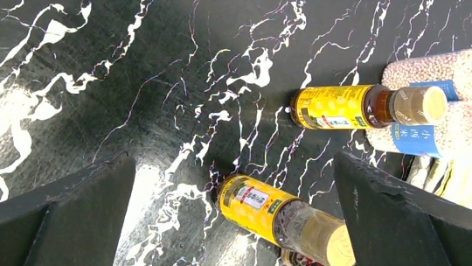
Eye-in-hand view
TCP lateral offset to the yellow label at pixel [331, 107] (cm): 8.3 right
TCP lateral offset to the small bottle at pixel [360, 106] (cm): 9.9 right
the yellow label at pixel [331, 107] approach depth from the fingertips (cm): 12.2
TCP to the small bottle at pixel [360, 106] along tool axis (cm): 10.4
